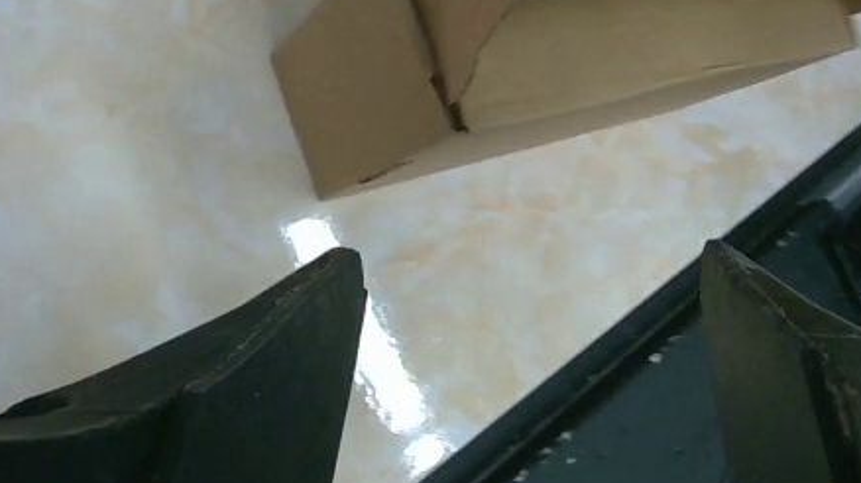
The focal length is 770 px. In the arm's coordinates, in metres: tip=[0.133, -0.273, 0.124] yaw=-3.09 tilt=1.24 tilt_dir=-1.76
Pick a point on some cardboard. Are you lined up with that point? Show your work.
Cardboard: at (441, 26)
Spot straight below the gripper: (323, 314)
Error right in the image ≈ -0.012 m, after correcting for the viewing angle (in raw pixels, the point is right of the landing spot)
Error up in the image ≈ 0.056 m
Image right, in the arm's axes = (cos(yaw), sin(yaw)) = (cos(-3.09), sin(-3.09)) = (-0.999, -0.052)
Image up, in the arm's axes = (-sin(yaw), cos(yaw)) = (0.052, -0.999)
Move = error right × image right + error up × image up = -0.012 × (-0.999, -0.052) + 0.056 × (0.052, -0.999) = (0.015, -0.055) m
Goal = tip + move = (0.133, -0.273) + (0.015, -0.055) = (0.148, -0.328) m
Length of the move = √(0.015² + (-0.055)²) = 0.057 m
Lined up (within 0.02 m)? 0.057 ≥ 0.02, so no
